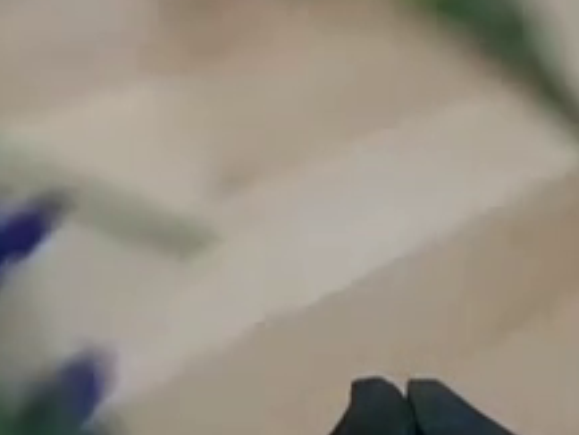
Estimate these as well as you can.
[request] Is the camera more than 210 mm away from pixel (513,283)? Return a boolean.
[reply] true
[request] If you stretched a string from pixel (422,157) straight to pixel (446,280), how long would it be? Answer in millimeters.
[reply] Estimated: 50 mm.
[request] Which of pixel (550,30) and pixel (422,157) is at the greater distance from the camera?
[reply] It would be pixel (550,30).
[request] Which is at less depth: pixel (164,396) or pixel (446,280)?
[reply] Going with pixel (164,396).
[request] how far between pixel (513,283) and pixel (223,140)
Answer in millimeters.
[reply] Looks like 130 mm.
[request] How much distance separates the camera from pixel (371,44)? Answer in millimeters.
[reply] It's about 352 mm away.
[request] What's the depth of pixel (223,140) in this frame? Answer in millimeters.
[reply] Somewhere near 310 mm.
[request] Tell me how far it is between pixel (550,30) and pixel (371,44). Answer in millimeters.
[reply] Roughly 101 mm.
